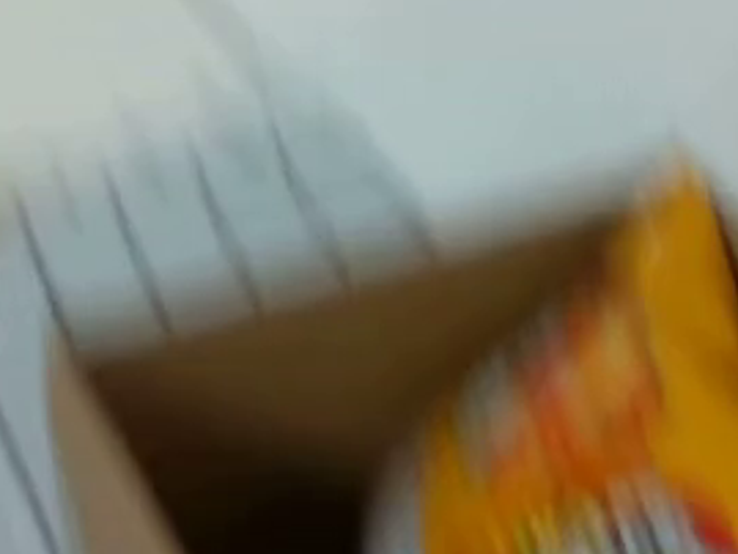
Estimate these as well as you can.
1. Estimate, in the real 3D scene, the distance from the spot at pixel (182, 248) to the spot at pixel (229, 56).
about 5.3 inches
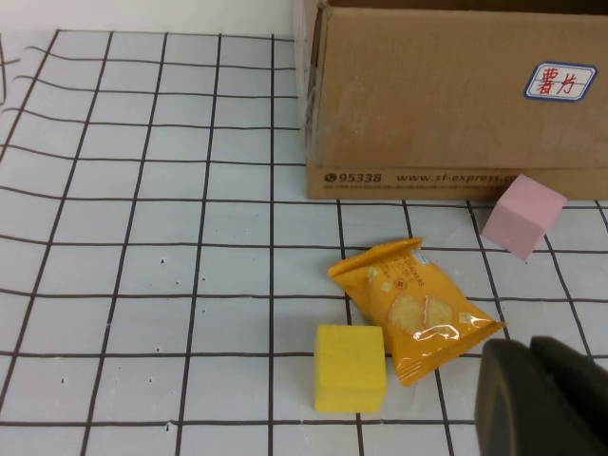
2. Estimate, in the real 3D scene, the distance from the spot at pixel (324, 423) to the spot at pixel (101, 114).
about 12.4 inches
